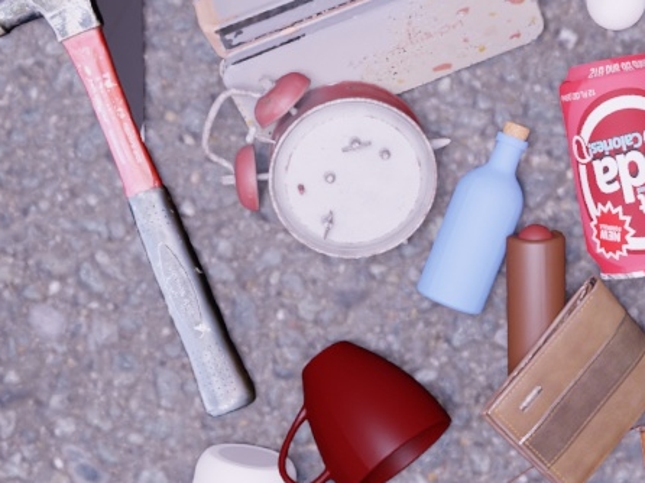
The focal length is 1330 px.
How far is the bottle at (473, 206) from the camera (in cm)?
90.4
